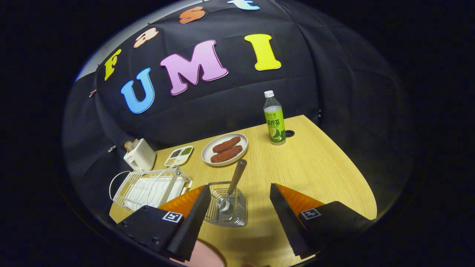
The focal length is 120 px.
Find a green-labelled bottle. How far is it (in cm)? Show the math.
Position in the image: (274, 118)
Endpoints: (265, 119), (283, 115)
Apparent span = sqrt((283 - 265)**2 + (119 - 115)**2) = 18 px
Physical span ~ 5.9 cm
Depth = focal length * physical span / apparent span = 120 * 5.9 / 18 = 39.3 cm
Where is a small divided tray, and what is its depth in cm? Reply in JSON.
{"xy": [179, 155], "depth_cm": 56.1}
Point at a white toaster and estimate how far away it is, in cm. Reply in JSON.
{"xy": [139, 154], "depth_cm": 47.6}
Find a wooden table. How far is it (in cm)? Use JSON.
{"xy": [315, 174], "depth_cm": 26.4}
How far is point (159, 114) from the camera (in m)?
0.646
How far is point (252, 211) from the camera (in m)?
0.236
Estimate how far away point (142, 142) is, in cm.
55.7
